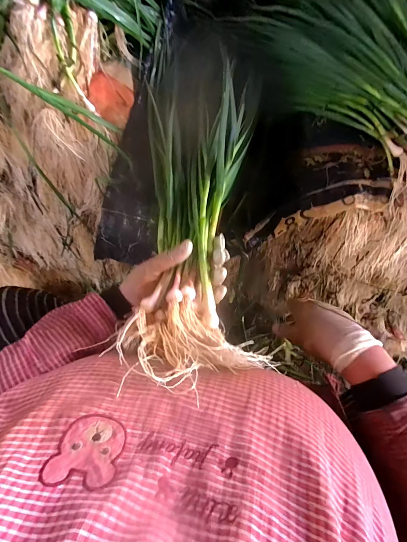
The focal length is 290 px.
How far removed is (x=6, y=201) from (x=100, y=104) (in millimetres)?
292

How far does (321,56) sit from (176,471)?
1.994 feet

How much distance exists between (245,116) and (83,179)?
12.61 inches

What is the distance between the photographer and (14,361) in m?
0.303

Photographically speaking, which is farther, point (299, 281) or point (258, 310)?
point (258, 310)

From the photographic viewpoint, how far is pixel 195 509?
0.625ft

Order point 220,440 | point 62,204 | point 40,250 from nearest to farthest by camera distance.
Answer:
point 220,440 < point 62,204 < point 40,250

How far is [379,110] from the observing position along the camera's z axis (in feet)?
1.445

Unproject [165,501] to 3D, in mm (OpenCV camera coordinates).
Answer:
(-25, 151, 193)

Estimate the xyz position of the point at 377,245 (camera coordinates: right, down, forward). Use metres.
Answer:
(0.277, -0.041, 0.468)

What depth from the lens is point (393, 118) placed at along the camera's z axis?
1.427ft

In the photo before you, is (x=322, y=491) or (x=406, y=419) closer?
(x=322, y=491)

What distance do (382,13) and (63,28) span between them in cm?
49.1

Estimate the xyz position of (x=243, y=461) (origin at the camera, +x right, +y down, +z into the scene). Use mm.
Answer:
(29, 137, 211)

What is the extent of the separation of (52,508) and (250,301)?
69.5cm

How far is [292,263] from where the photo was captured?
61.4 cm

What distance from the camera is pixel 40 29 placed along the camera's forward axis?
39.6 cm

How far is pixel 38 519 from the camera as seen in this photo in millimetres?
175

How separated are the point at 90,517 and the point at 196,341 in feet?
0.508

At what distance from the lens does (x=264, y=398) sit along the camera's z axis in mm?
258

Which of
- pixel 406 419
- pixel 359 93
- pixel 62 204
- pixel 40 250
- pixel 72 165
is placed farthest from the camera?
pixel 40 250

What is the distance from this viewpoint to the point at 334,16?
0.493 m

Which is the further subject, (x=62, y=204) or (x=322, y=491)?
(x=62, y=204)
